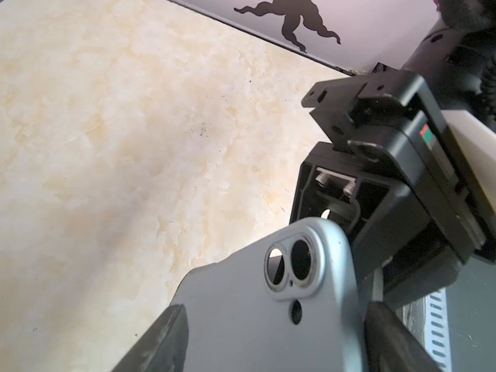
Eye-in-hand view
**Question:** As the gripper's camera sees it, which way, up or down, to aim at the phone?
**Answer:** down

**Question:** What is the distance between the camera and the phone?
**Answer:** 10.2 cm

